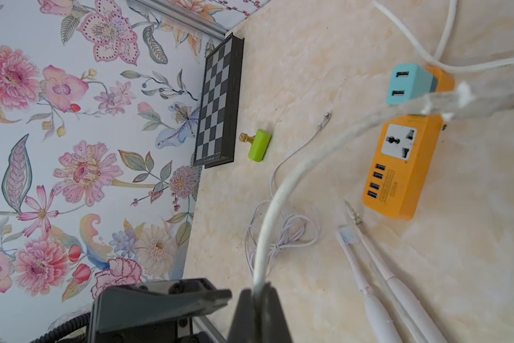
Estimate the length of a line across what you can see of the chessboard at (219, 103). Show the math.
Actual span ≈ 32.8 cm
Edges: (211, 167), (229, 35)
Apparent span = √((229 - 211)² + (167 - 35)²) = 133 px
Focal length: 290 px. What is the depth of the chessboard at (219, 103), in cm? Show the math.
Depth = focal length × actual span / apparent span = 290 × 32.8 / 133 = 71.5 cm
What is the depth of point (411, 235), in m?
0.322
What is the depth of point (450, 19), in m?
0.326
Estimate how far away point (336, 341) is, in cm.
37.2
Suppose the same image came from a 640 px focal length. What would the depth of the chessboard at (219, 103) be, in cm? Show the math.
Depth = focal length × actual span / apparent span = 640 × 32.8 / 133 = 157.8 cm
